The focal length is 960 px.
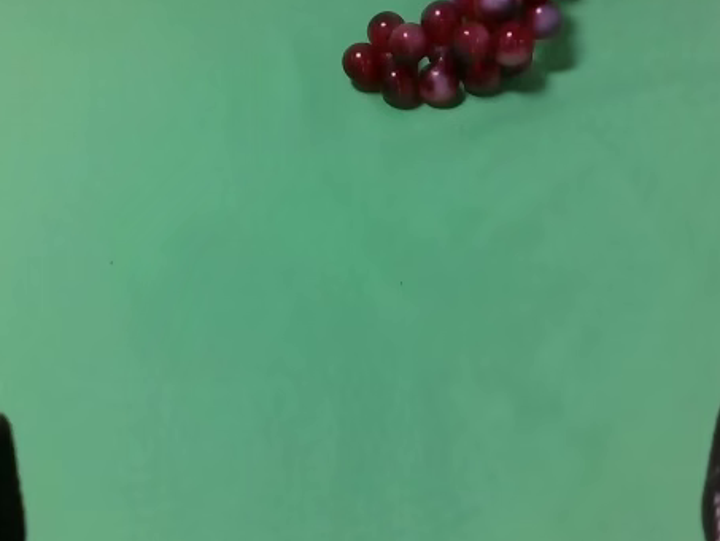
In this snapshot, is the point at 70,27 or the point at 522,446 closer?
the point at 522,446

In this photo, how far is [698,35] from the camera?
0.479m

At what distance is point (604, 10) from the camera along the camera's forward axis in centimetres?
49.0

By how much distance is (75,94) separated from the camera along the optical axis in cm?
45.0

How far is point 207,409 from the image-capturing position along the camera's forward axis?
35.4 centimetres

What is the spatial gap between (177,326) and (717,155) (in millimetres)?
245

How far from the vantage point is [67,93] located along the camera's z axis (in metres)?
0.450

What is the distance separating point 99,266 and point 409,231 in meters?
0.129

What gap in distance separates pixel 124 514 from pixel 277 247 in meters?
0.124

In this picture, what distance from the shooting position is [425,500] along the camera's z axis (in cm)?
33.5

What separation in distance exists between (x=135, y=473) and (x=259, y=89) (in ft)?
0.643

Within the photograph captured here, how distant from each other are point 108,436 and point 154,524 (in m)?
0.038

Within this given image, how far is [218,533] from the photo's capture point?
12.88 inches

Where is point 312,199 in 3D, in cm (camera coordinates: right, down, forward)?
(-2.0, -3.0, 41.4)

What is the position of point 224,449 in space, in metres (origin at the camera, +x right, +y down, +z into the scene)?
(-0.048, 0.063, 0.345)

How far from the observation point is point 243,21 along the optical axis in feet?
1.580

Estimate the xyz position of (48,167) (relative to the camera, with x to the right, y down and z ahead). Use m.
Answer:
(-0.139, -0.046, 0.423)

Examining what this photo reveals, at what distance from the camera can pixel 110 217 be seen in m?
0.407

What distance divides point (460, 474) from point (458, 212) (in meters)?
0.118
